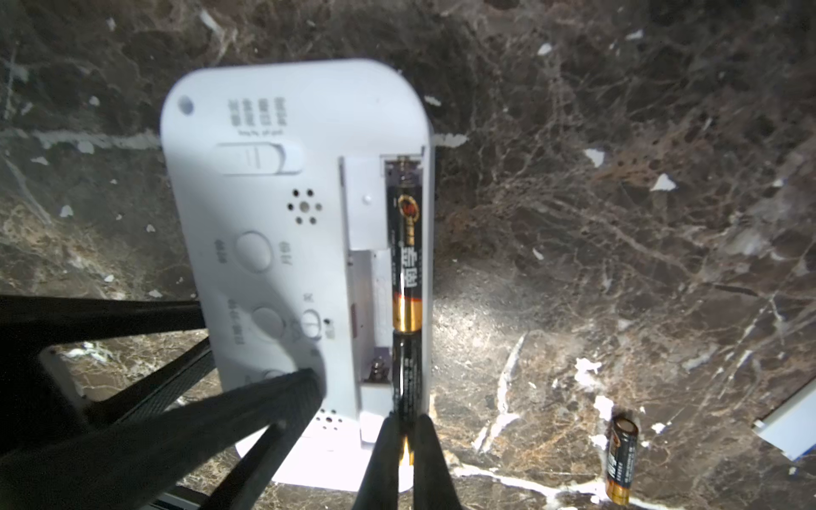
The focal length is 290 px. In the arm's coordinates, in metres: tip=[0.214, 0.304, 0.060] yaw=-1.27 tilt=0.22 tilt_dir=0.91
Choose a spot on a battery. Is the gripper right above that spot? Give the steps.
Battery: pixel (621, 454)
Going straight down, the gripper lands at: (418, 342)
Error right in the image ≈ 0.099 m
Error up in the image ≈ -0.044 m
Image right, in the arm's axes = (cos(yaw), sin(yaw)) = (cos(-1.27), sin(-1.27)) = (0.296, -0.955)
Image up, in the arm's axes = (-sin(yaw), cos(yaw)) = (0.955, 0.296)
Move = error right · image right + error up · image up = 0.099 · (0.296, -0.955) + (-0.044) · (0.955, 0.296) = (-0.013, -0.108) m
Target = tip + move = (0.214, 0.304) + (-0.013, -0.108) = (0.201, 0.196) m
Distance to move = √((-0.013)² + (-0.108)²) = 0.109 m
Lined up (within 0.02 m)? 0.109 ≥ 0.02, so no
